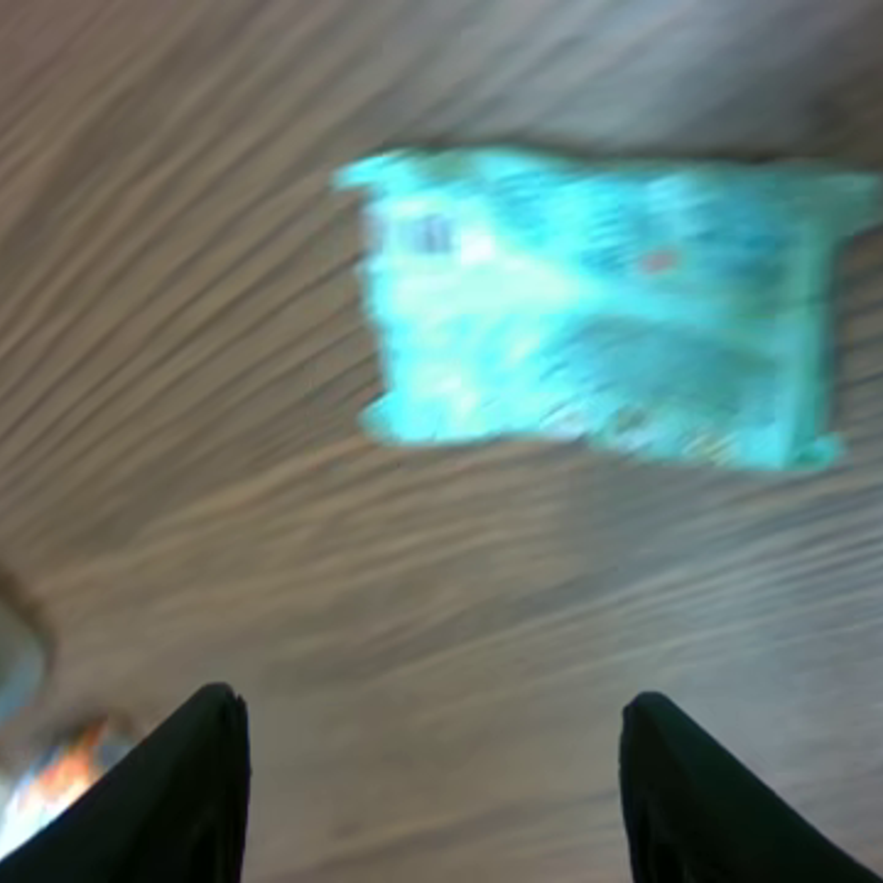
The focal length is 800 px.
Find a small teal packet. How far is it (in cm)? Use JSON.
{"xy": [599, 293], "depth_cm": 18.4}
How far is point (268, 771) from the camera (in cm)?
35.4
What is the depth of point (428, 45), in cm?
19.4
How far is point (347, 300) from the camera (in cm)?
23.3
